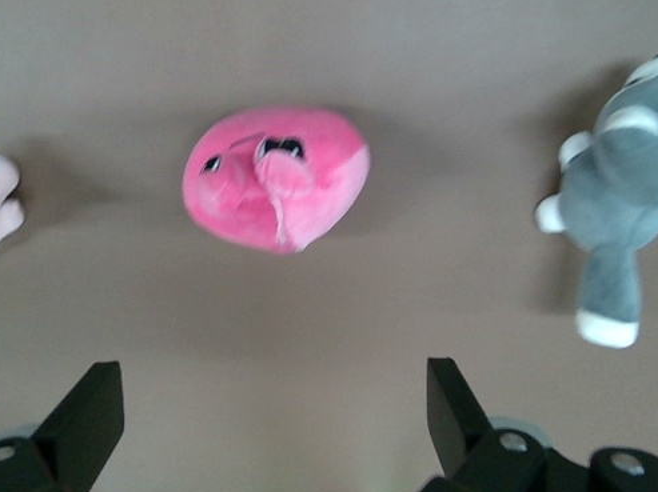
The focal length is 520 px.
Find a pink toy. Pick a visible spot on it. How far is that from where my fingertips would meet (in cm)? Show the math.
Where the fingertips would meet: at (274, 368), depth ≈ 16.4 cm
Pink toy: at (274, 175), depth ≈ 41.9 cm
Ahead = object depth - fingertip depth = 41.9 - 16.4 = 25.5 cm
Right of the fingertips ≈ -1.7 cm
Down from the fingertips ≈ -6.4 cm
Distance = √(ahead² + right² + down²) = √(25.5² + (-1.7)² + (-6.4)²) = 26.3 cm
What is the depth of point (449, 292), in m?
0.62
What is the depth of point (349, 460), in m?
0.69
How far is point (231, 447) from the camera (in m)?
0.71
